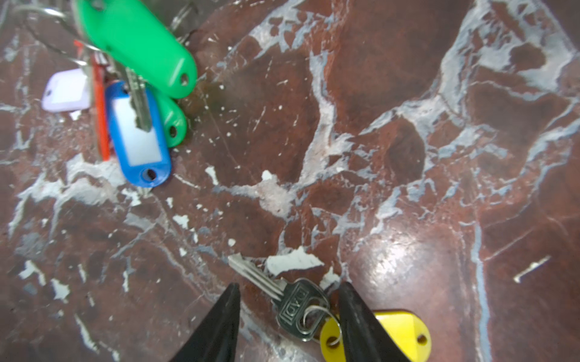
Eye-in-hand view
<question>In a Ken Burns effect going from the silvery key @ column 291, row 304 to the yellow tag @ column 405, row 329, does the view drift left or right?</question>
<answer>right</answer>
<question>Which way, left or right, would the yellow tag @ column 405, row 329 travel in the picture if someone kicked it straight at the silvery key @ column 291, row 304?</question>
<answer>left</answer>
